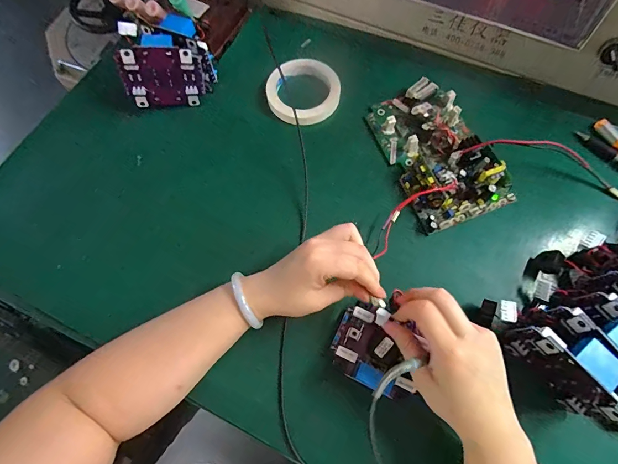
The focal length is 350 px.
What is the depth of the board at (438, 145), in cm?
44.6
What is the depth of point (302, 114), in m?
0.479
